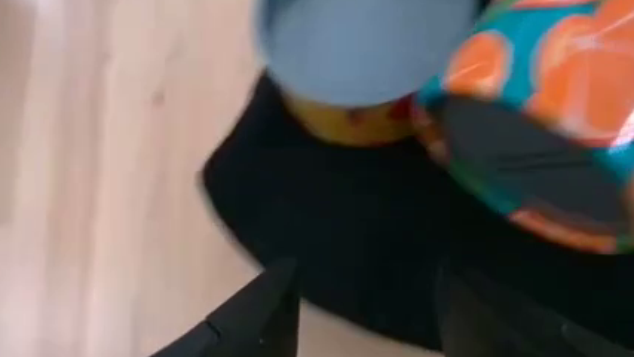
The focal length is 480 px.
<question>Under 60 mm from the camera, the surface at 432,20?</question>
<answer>no</answer>
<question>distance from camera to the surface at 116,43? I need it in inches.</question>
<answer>9.2 in</answer>
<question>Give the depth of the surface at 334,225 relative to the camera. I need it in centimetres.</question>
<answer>15.5 cm</answer>
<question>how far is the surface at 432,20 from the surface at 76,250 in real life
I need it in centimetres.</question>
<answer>17.8 cm</answer>
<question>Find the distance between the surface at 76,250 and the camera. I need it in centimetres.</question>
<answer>21.6 cm</answer>
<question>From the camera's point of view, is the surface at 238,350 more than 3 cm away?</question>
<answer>yes</answer>
